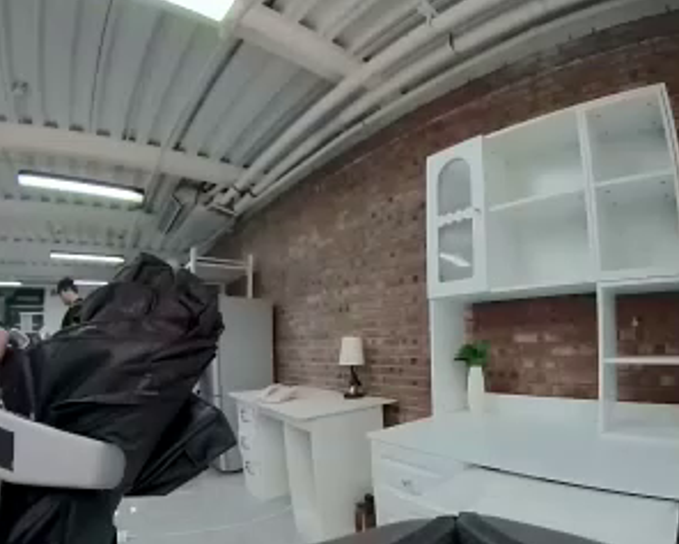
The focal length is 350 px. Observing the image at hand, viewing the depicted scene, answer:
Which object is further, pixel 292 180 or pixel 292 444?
pixel 292 180

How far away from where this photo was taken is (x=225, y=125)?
317.7 cm

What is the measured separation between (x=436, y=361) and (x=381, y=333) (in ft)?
2.469

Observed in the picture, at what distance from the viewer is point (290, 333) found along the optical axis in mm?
3109

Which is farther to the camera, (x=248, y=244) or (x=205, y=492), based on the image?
(x=248, y=244)

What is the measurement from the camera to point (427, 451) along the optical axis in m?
0.927

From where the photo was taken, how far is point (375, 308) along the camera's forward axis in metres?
2.225

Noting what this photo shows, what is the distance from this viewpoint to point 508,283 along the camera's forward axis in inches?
50.92

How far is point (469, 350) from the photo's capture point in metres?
1.356

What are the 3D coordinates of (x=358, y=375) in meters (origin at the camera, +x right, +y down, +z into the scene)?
(0.111, 0.683, 2.287)

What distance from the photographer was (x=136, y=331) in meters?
0.224

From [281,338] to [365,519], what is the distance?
6.432ft

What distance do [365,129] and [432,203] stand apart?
126.5 centimetres

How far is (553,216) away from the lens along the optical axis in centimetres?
123.9

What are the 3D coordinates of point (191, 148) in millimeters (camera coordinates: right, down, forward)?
(-1475, -1218, 3549)

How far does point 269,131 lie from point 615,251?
3.008 metres

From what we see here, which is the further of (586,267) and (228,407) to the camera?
(228,407)
